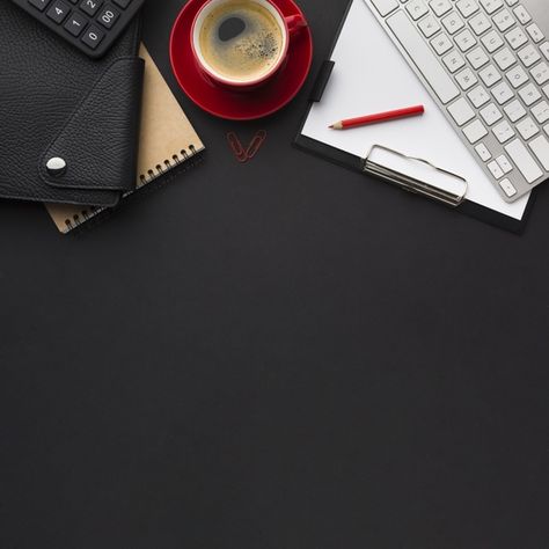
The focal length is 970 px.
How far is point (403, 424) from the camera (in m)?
0.882
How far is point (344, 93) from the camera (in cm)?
87.0
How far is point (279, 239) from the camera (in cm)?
87.8
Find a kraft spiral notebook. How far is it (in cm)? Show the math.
Location: (153, 145)
Opposite edges: (65, 233), (178, 103)
Size in pixels = √((178 - 65)² + (233 - 103)²) = 172 px
Actual size ≈ 15.4 cm
Distance from the camera = focal length × actual size / size in pixels = 970 × 15.4 / 172 = 86.8 cm
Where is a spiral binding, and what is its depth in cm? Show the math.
Location: (140, 184)
Opposite edges: (65, 231), (202, 149)
Size in pixels = √((202 - 65)² + (231 - 149)²) = 160 px
Actual size ≈ 14.2 cm
Distance from the camera = focal length × actual size / size in pixels = 970 × 14.2 / 160 = 86.1 cm
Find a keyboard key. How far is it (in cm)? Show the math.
Location: (423, 57)
Opposite edges: (393, 15), (452, 99)
Size in pixels = √((452 - 393)² + (99 - 15)²) = 103 px
Actual size ≈ 9.1 cm
Distance from the camera = focal length × actual size / size in pixels = 970 × 9.1 / 103 = 85.7 cm
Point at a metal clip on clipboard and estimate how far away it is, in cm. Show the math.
Location: (412, 176)
Opposite edges: (366, 156), (465, 195)
Size in pixels = √((465 - 366)² + (195 - 156)²) = 106 px
Actual size ≈ 9.5 cm
Distance from the camera = focal length × actual size / size in pixels = 970 × 9.5 / 106 = 86.9 cm
